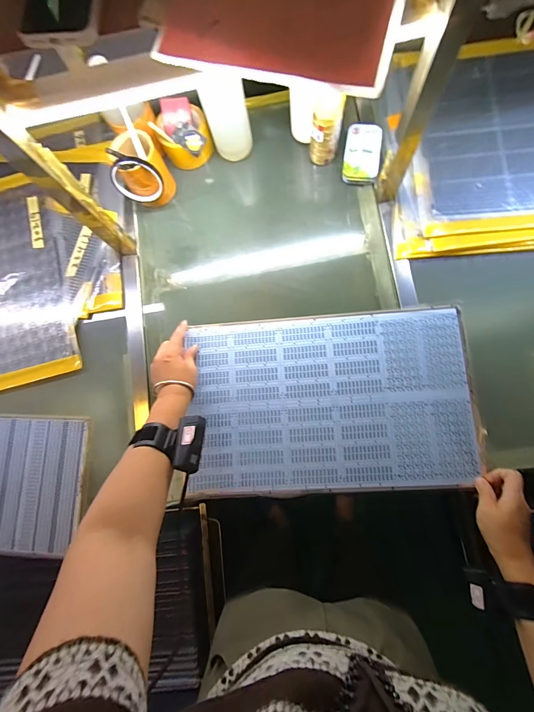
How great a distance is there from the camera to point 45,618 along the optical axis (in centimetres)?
24.6

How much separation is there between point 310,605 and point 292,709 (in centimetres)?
33.4

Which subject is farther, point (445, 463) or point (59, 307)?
point (59, 307)

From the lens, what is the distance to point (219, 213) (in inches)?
24.95

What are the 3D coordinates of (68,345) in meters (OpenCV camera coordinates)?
(-0.367, -0.019, 0.589)

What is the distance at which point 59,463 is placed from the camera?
1.840ft

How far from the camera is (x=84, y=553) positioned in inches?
11.35

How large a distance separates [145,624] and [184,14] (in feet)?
1.817

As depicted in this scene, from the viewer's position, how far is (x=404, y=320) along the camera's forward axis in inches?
21.51

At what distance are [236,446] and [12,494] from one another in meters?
0.399

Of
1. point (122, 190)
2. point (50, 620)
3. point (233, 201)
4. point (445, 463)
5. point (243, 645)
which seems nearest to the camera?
point (50, 620)

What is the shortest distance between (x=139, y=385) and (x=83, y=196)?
0.311m

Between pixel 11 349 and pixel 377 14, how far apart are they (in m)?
0.719

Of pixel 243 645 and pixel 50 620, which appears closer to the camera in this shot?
pixel 50 620

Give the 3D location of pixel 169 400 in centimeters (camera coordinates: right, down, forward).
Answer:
(-14.5, 6.6, 47.2)

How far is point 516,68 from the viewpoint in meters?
0.557

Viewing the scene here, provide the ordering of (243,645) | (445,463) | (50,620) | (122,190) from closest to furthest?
(50,620) < (243,645) < (445,463) < (122,190)

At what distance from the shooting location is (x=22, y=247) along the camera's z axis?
2.085ft

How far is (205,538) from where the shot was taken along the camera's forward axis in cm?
72.7

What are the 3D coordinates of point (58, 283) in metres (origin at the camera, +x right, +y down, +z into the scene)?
(-0.398, -0.140, 0.610)

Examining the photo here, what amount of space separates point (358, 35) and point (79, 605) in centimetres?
54.9

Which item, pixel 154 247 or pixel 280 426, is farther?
pixel 154 247

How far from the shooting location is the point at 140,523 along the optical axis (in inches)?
12.92
